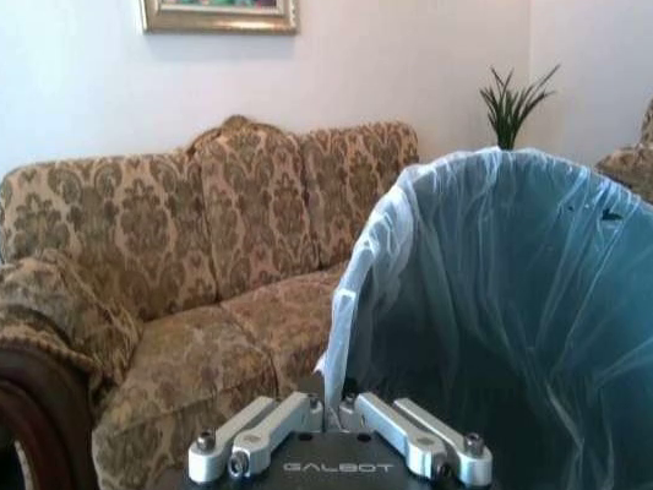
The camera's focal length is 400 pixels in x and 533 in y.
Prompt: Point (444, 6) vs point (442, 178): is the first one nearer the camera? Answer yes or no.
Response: no

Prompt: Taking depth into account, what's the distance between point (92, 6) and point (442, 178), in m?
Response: 1.99

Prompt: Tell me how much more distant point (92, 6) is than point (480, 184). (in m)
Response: 1.45

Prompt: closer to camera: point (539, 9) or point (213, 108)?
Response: point (213, 108)

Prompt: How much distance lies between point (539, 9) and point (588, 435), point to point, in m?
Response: 3.70

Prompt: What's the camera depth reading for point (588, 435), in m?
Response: 0.29

